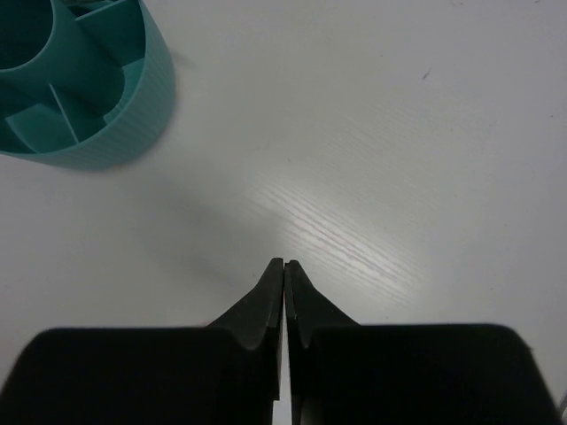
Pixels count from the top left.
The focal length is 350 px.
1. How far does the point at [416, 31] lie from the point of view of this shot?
About 32.6 cm.
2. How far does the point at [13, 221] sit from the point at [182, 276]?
About 15.6 cm.
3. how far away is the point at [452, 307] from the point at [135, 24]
About 34.9 cm.
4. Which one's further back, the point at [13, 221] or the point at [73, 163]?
The point at [13, 221].
